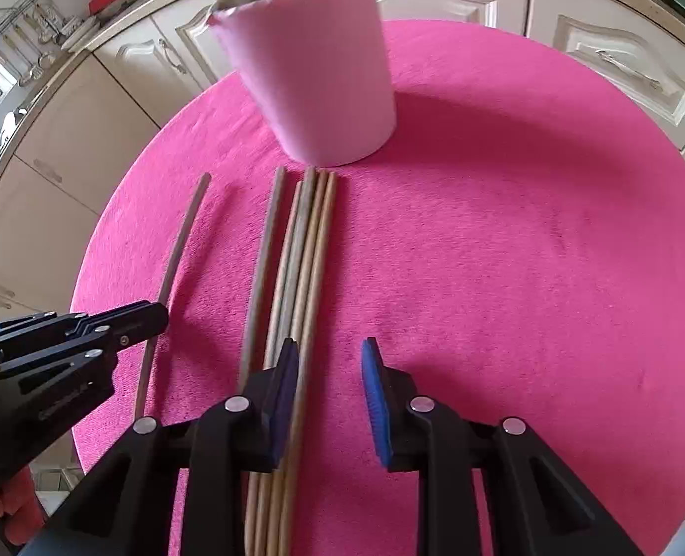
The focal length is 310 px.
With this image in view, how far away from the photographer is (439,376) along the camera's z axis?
0.125 metres

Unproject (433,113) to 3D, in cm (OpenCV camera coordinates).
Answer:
(6.1, -10.6, 17.2)

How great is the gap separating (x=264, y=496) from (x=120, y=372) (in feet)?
0.415

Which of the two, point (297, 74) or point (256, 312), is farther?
point (256, 312)

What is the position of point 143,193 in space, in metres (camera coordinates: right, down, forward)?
(-0.168, -0.071, 0.212)

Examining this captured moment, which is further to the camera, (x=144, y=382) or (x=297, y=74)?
(x=144, y=382)

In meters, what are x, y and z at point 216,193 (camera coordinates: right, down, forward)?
(-0.085, -0.056, 0.188)

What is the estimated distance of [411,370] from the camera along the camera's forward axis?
129 millimetres

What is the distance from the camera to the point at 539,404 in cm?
10.9

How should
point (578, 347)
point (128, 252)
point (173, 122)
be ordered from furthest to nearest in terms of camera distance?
point (173, 122) > point (128, 252) > point (578, 347)

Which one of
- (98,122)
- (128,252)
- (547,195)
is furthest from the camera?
(98,122)

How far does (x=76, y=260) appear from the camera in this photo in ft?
2.620

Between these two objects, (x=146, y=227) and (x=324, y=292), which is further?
(x=146, y=227)

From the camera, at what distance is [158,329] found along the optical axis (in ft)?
0.483

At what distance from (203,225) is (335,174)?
0.090 m

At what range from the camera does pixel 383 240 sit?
15.1 centimetres

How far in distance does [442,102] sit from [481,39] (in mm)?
117

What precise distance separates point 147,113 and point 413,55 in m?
1.159

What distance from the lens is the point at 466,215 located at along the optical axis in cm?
14.6

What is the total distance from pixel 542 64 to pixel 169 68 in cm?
91.3

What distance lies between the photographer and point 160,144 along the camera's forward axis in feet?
0.759

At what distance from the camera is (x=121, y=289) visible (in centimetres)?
18.3

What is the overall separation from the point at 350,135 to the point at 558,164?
0.422ft
